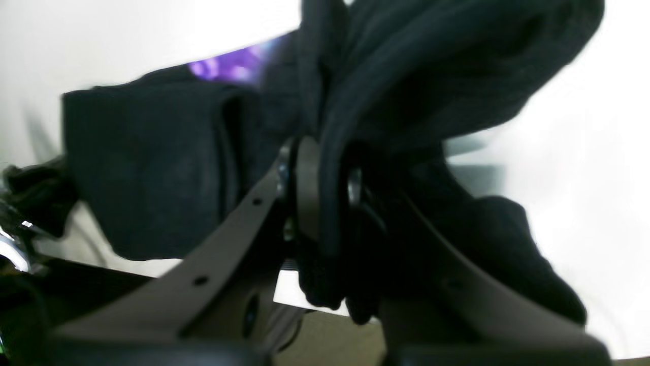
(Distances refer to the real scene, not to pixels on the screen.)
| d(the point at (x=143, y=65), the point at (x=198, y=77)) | 2.6 in |
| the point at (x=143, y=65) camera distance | 10.2 in |
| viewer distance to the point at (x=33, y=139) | 14.1 in |
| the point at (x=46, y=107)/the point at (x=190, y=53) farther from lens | the point at (x=46, y=107) |
